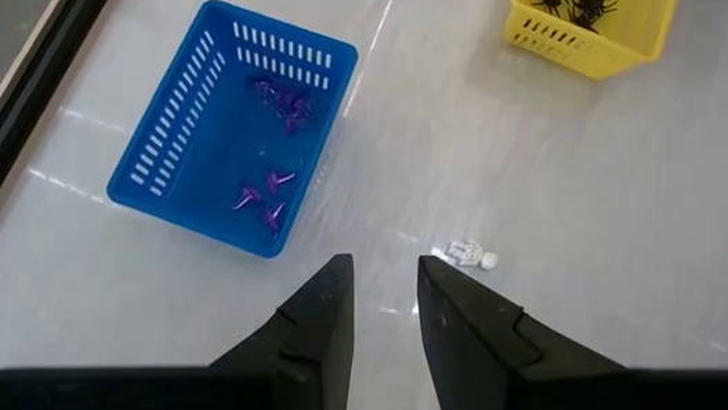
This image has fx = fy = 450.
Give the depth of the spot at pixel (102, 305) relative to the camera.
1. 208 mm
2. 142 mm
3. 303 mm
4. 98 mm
3. 303 mm
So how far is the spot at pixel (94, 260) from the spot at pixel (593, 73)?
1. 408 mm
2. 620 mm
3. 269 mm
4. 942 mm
1. 408 mm
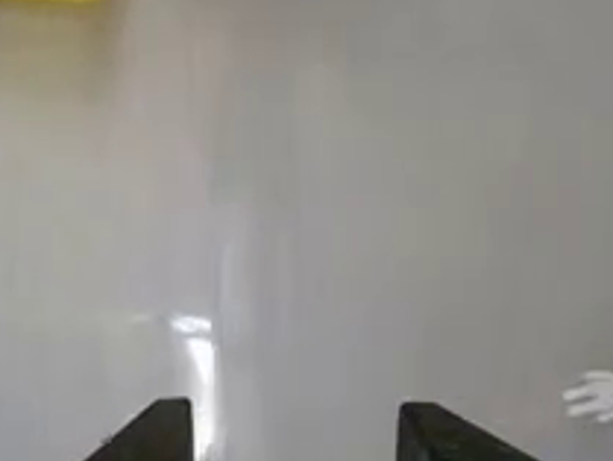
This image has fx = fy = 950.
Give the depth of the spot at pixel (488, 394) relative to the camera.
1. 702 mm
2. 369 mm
2. 369 mm
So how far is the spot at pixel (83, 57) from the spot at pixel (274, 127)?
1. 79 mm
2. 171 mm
1. 79 mm
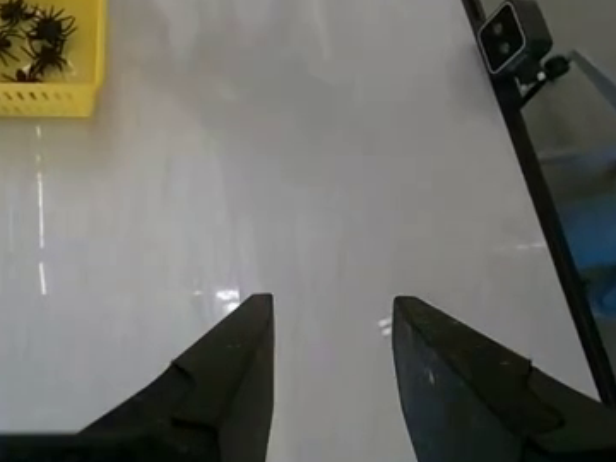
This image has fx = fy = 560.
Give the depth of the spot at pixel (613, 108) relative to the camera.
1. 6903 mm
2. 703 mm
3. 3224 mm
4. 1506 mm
4. 1506 mm
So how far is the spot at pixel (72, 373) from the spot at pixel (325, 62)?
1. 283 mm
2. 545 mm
1. 283 mm
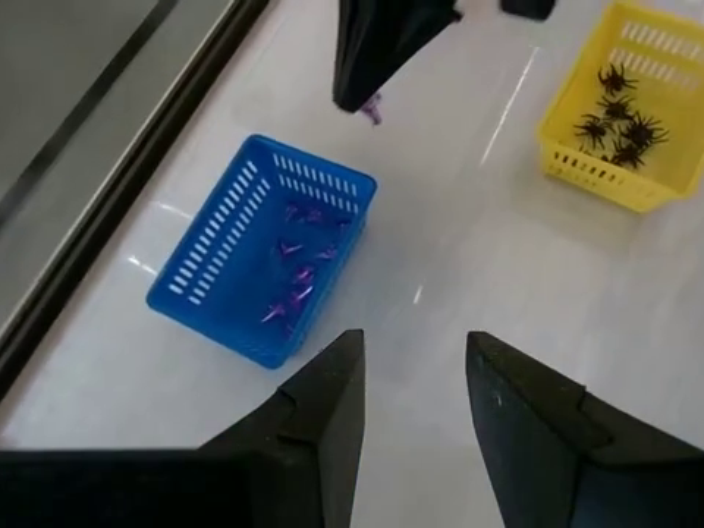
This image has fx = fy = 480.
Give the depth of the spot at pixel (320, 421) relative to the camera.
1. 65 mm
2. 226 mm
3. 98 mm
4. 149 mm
1. 65 mm
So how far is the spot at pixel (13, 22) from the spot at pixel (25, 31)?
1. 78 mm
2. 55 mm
1. 78 mm
